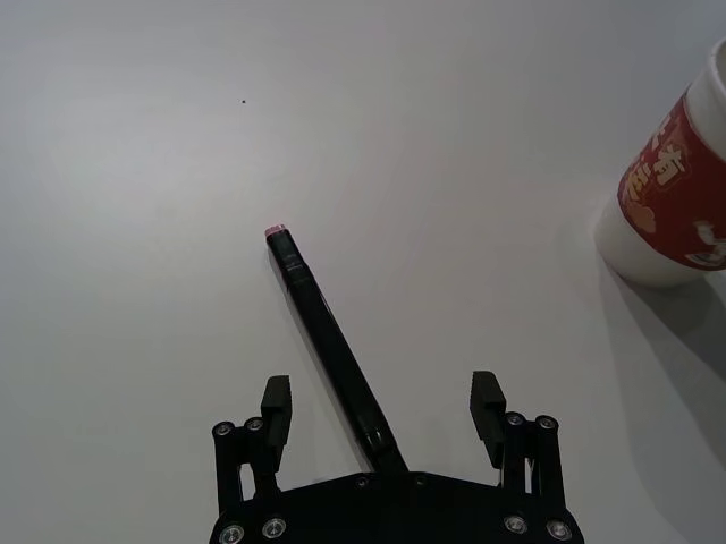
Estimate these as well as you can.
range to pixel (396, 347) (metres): 0.24
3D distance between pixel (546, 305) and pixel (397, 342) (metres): 0.09
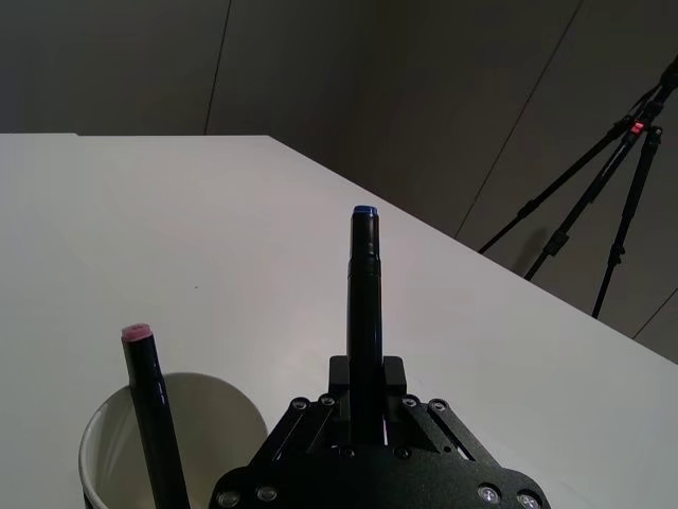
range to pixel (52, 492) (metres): 0.27
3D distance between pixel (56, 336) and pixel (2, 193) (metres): 0.24
